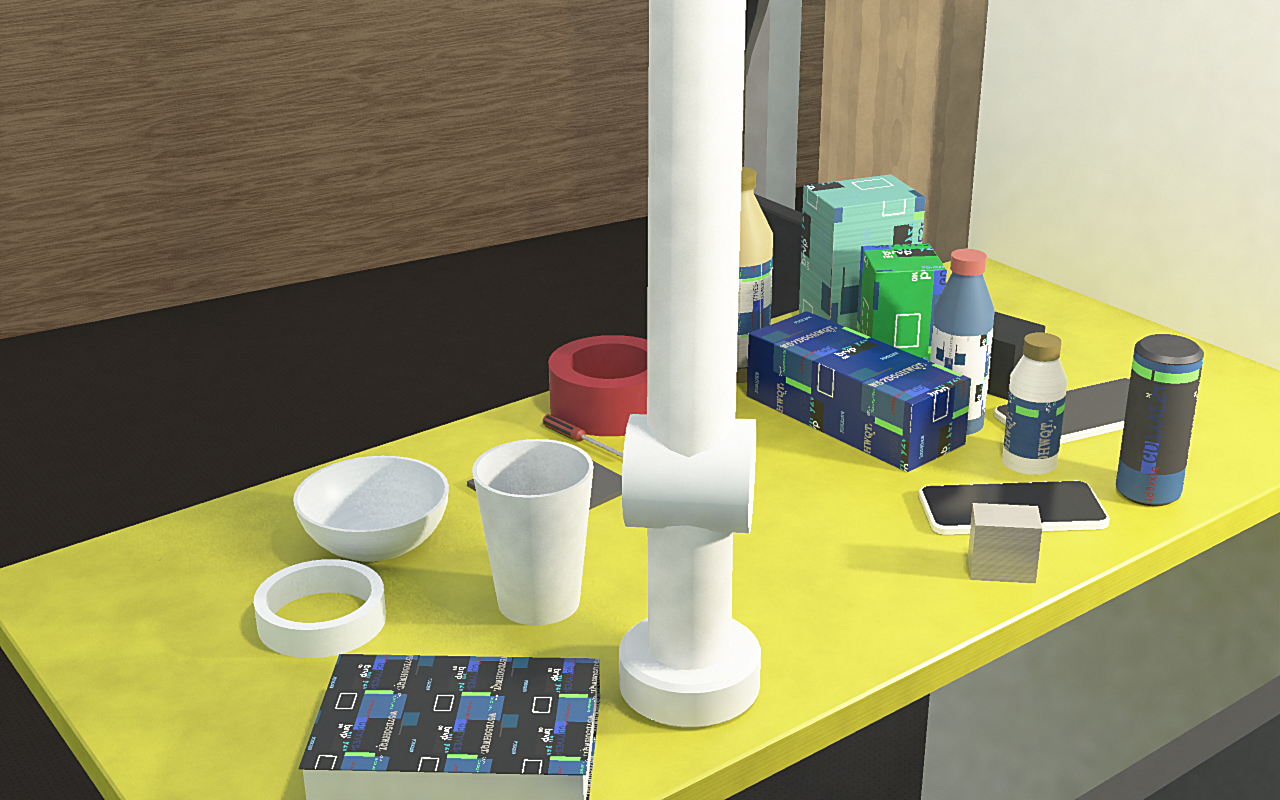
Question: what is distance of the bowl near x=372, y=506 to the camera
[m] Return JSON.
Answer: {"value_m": 1.33}

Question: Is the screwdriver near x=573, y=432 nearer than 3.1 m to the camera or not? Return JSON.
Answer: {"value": true}

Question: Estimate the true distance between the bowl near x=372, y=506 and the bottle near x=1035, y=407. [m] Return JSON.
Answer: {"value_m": 0.55}

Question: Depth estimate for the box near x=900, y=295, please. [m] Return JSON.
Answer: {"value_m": 1.48}

